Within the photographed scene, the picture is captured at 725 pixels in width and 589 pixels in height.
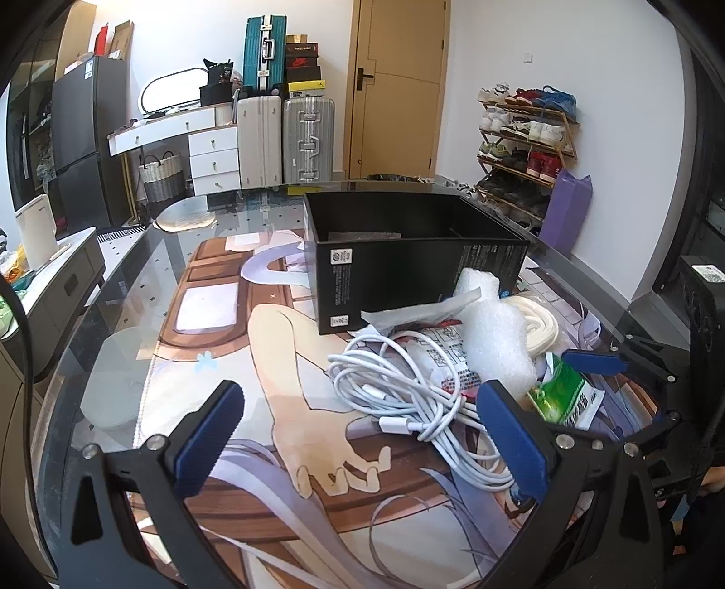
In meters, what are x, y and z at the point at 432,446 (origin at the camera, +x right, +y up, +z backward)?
(0.039, -0.080, -0.135)

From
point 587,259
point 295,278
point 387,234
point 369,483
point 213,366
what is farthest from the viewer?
point 587,259

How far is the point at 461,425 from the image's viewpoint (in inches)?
5.72

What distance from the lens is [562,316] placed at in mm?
239

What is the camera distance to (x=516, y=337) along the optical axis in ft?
0.42

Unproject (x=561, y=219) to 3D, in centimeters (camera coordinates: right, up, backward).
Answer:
(102.7, 41.9, -111.6)

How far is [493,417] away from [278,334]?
155 mm

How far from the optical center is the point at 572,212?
42.99 inches

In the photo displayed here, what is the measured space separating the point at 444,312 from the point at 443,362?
0.03 meters

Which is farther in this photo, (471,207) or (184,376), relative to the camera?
(471,207)

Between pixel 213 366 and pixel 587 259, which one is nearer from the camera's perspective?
pixel 213 366

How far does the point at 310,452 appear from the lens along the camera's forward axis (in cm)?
12.9

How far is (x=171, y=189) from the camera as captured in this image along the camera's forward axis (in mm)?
1495

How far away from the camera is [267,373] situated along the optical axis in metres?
0.17

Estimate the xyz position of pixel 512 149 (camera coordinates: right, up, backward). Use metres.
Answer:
(1.003, 1.014, -1.455)

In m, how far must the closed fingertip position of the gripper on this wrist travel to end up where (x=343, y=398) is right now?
0.03

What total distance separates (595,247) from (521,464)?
1.70m

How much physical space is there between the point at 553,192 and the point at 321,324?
4.871ft

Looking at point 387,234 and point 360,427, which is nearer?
point 360,427

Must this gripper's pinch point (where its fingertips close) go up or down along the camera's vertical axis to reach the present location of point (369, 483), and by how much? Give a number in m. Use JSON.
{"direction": "down", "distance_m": 0.056}

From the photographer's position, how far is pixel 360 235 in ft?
0.91

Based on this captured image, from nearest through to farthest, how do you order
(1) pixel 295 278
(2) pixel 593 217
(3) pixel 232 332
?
(3) pixel 232 332
(1) pixel 295 278
(2) pixel 593 217

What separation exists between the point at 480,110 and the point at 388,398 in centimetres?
241.4

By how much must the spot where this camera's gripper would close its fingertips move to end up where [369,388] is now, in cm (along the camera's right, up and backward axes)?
(0.5, -1.2, -1.7)

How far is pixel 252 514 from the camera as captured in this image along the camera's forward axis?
0.316 ft

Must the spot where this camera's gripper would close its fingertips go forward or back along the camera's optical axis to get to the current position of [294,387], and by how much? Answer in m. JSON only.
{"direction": "forward", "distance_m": 0.032}

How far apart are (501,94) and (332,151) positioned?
47.35 inches
